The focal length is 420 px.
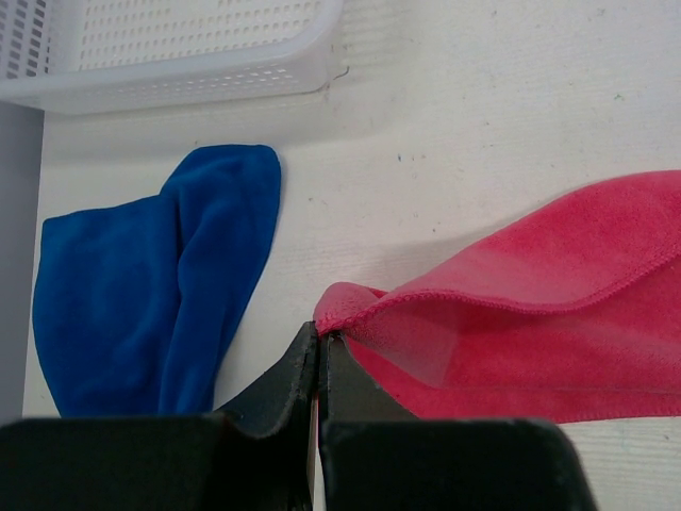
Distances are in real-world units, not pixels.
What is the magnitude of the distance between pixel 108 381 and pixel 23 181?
0.884ft

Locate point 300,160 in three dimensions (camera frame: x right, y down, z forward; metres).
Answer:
(-0.039, -0.081, 0.342)

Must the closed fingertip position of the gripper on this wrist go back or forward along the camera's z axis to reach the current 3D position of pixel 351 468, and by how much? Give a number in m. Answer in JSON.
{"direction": "back", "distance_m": 0.117}

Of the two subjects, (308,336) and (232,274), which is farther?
(232,274)

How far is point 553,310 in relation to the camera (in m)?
0.267

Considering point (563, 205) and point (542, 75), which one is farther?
point (542, 75)

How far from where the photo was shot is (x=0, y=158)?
1.359 ft

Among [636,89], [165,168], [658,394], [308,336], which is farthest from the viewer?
[165,168]

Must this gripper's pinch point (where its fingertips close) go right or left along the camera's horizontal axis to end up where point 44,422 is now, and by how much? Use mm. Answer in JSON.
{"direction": "left", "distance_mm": 17}

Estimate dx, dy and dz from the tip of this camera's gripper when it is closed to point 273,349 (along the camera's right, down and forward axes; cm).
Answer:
(-4.9, 4.7, 17.7)

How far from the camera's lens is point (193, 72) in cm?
25.6

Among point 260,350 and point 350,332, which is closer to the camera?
point 350,332

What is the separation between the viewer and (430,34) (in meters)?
0.330

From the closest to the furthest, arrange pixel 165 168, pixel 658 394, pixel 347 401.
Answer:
pixel 347 401 < pixel 658 394 < pixel 165 168

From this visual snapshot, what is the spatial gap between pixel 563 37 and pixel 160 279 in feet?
1.150

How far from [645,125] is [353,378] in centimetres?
30.4

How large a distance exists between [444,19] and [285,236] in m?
0.215

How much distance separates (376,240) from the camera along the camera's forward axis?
31.8 cm

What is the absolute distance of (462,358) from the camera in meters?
0.281

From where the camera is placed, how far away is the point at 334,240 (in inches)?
12.83

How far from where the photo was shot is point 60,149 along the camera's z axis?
407mm

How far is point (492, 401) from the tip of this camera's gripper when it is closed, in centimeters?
18.5

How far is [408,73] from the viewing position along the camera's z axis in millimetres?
330

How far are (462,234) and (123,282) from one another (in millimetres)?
256

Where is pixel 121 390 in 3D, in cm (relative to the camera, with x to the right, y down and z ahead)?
(-16.8, 9.8, 30.6)

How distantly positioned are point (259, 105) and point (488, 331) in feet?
0.861

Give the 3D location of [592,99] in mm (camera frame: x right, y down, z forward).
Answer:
(175, -114, 294)
